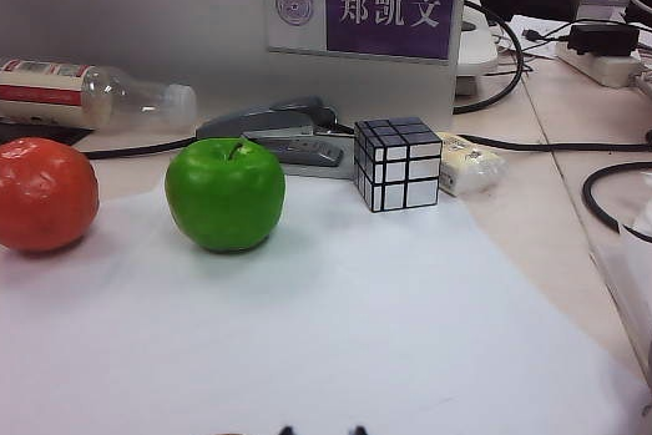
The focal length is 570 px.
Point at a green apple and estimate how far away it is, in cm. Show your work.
Pixel: (223, 182)
Opposite edges: (166, 195), (283, 195)
Apparent size = 283 - 166 = 117 px
Actual size ≈ 7.7 cm
Depth = focal length * actual size / apparent size = 570 * 7.7 / 117 = 37.5 cm
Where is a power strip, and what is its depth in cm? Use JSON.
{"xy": [613, 71], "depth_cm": 76.6}
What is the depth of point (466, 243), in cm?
42.4
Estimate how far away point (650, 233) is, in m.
0.439
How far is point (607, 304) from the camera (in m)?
0.367
